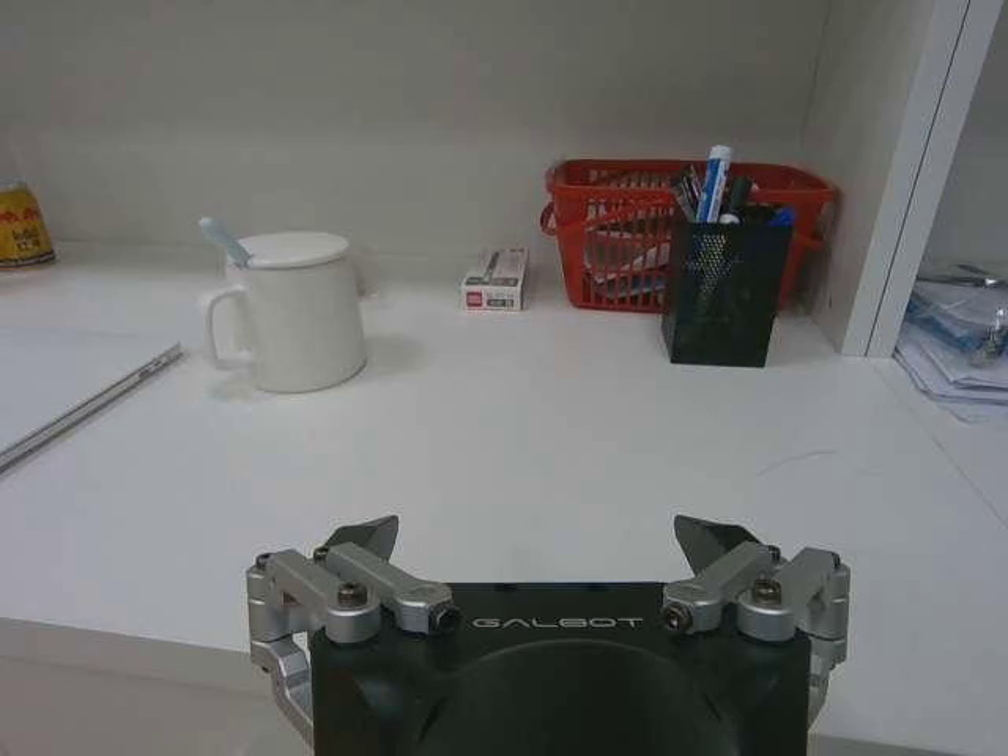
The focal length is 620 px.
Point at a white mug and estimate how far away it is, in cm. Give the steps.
Pixel: (300, 334)
Opposite edges: (271, 235), (291, 391)
Size in the image = sqrt((291 - 271)^2 + (391 - 235)^2) = 157 px
Actual size: about 11.2 cm
Depth = focal length * actual size / size in the image = 620 * 11.2 / 157 = 44.2 cm
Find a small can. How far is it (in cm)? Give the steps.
Pixel: (25, 244)
Opposite edges: (27, 188), (27, 265)
Size in the image = 265 - 188 = 77 px
Actual size: about 8.5 cm
Depth = focal length * actual size / size in the image = 620 * 8.5 / 77 = 68.4 cm
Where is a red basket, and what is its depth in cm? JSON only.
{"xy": [610, 213], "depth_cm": 52.6}
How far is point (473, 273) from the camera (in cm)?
62.0
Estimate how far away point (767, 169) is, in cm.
64.4
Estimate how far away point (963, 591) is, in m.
0.275
